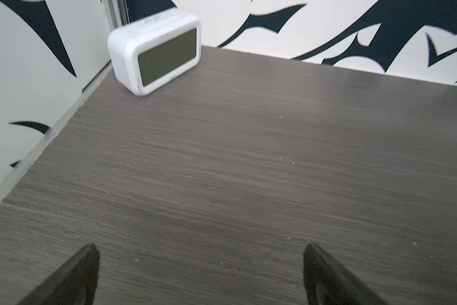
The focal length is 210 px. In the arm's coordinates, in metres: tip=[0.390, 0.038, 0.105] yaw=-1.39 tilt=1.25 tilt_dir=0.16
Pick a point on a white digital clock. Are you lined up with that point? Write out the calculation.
White digital clock: pixel (160, 53)
Going straight down, the gripper lands at: (190, 301)
Gap right in the image ≈ -0.046 m
Gap up in the image ≈ 0.248 m
Image right, in the arm's axes = (cos(yaw), sin(yaw)) = (cos(-1.39), sin(-1.39)) = (0.180, -0.984)
Image up, in the arm's axes = (-sin(yaw), cos(yaw)) = (0.984, 0.180)
Move = gap right * image right + gap up * image up = -0.046 * (0.180, -0.984) + 0.248 * (0.984, 0.180) = (0.236, 0.090) m
Target = tip + move = (0.390, 0.038) + (0.236, 0.090) = (0.626, 0.128) m
Distance to move = sqrt(0.236^2 + 0.090^2) = 0.253 m
Lined up (within 0.02 m)? 0.253 >= 0.02, so no
